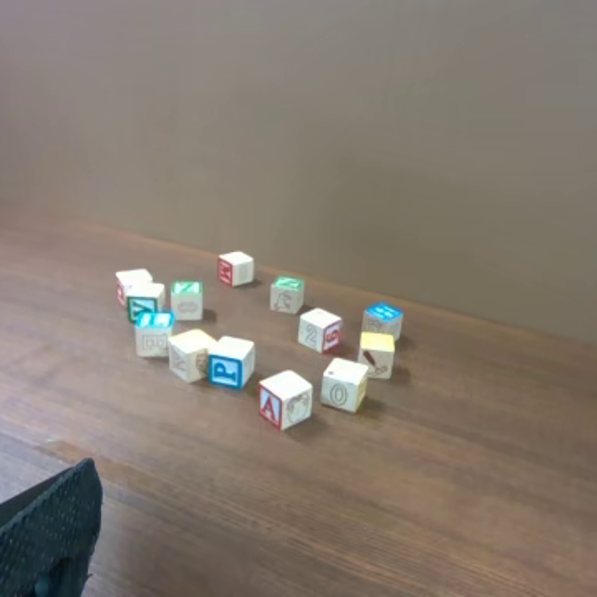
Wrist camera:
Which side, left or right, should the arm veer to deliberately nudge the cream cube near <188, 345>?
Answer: Left.
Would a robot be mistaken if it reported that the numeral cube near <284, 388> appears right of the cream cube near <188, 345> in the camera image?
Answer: No.
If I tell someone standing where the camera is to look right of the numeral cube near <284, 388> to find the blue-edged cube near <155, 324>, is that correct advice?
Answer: No.
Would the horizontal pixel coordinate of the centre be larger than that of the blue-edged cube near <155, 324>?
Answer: Yes.
